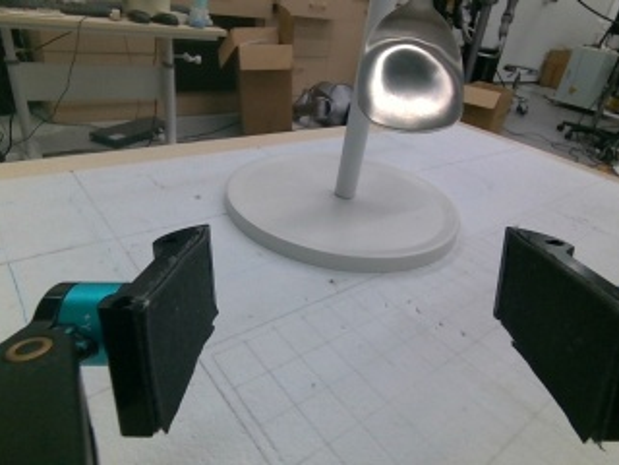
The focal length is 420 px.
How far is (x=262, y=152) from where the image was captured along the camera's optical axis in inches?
19.24

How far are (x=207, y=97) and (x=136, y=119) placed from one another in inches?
17.42

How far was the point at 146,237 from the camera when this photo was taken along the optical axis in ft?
1.011

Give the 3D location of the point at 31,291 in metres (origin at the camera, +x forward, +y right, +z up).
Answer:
(0.246, -0.162, -0.034)

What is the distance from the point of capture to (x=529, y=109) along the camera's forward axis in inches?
157.90

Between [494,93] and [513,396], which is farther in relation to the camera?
[494,93]

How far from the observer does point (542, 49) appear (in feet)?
13.783

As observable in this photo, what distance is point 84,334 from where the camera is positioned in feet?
0.251

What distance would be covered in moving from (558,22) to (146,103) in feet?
13.206

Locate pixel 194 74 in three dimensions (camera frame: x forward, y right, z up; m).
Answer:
(2.450, -0.669, 0.918)

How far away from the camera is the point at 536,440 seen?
197 mm

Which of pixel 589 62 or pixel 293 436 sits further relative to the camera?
pixel 589 62

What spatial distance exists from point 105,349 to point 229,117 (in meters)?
2.737

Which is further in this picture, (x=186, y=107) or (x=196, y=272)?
(x=186, y=107)

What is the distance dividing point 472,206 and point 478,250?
92 millimetres

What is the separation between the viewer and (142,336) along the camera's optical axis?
0.069 meters

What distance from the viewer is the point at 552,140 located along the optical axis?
334.8cm
